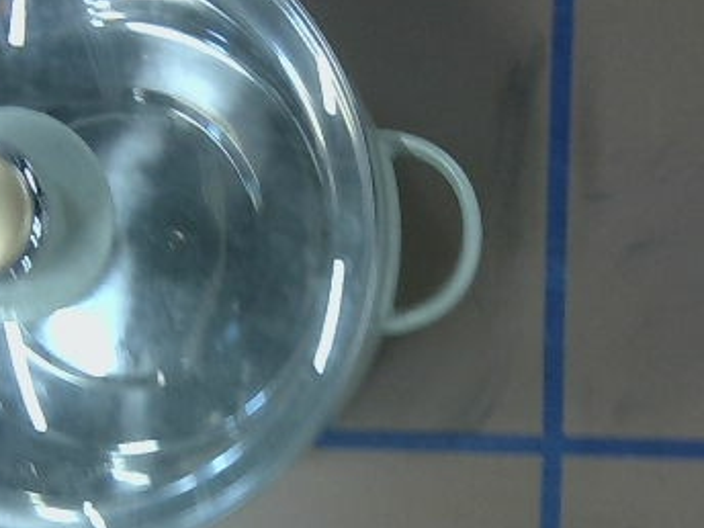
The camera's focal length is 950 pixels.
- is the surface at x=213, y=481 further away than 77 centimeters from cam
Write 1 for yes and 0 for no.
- 0
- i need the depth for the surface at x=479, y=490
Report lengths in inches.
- roughly 18.4 inches
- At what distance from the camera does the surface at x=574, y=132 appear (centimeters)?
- roughly 46.5 centimeters
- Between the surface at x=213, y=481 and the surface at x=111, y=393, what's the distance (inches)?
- roughly 3.2 inches
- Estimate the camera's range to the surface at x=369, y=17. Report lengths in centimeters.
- roughly 47.0 centimeters
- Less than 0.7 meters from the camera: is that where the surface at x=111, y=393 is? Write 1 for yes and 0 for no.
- 1
